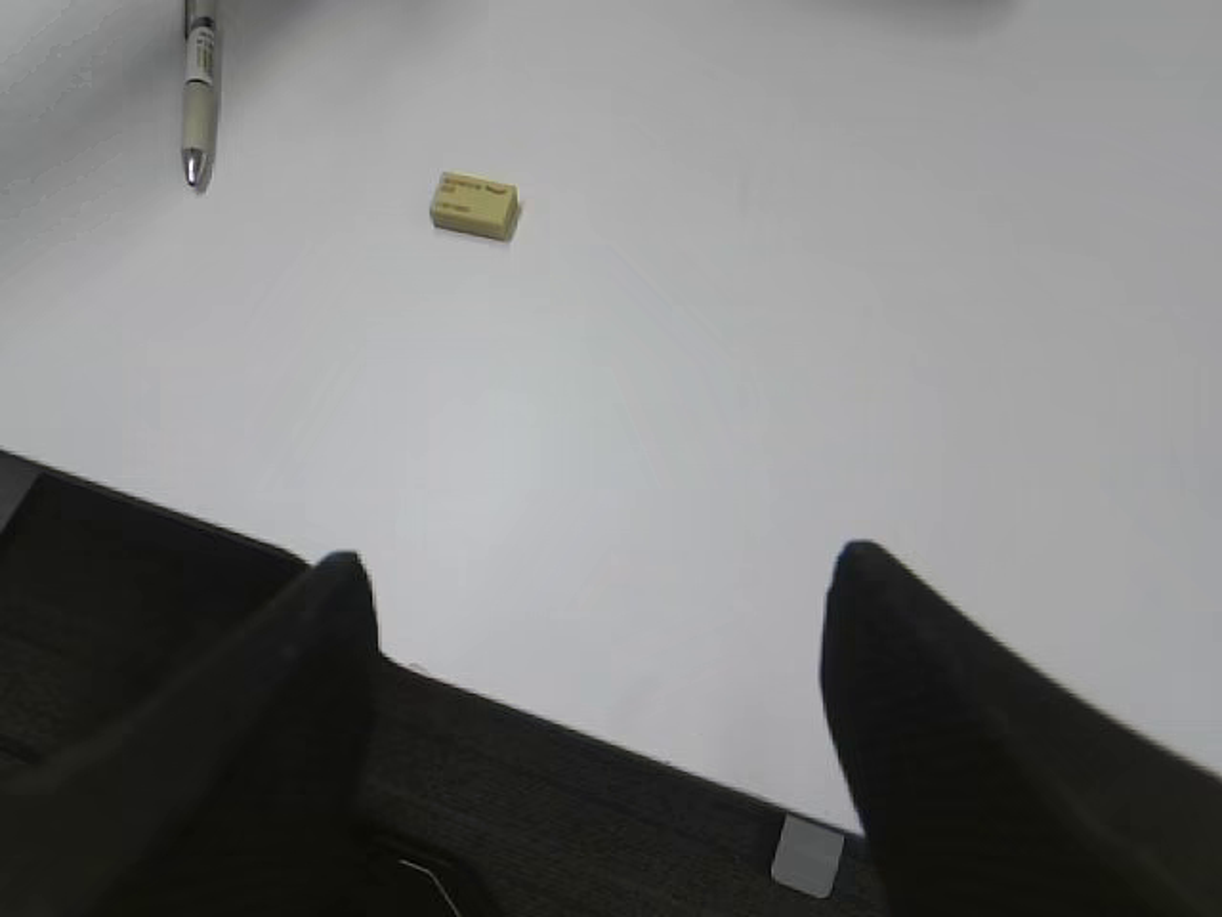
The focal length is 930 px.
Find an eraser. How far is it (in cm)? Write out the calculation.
Location: (472, 205)
Opposite edges: (436, 196), (515, 216)
Size in pixels = √((515 - 436)² + (216 - 196)²) = 81 px
True size ≈ 3.3 cm
Depth = focal length · true size / size in pixels = 930 · 3.3 / 81 = 37.9 cm
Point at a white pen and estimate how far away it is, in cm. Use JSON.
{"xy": [205, 138], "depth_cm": 40.3}
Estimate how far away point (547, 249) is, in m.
0.385
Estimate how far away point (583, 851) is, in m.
0.901
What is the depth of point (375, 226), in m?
0.390
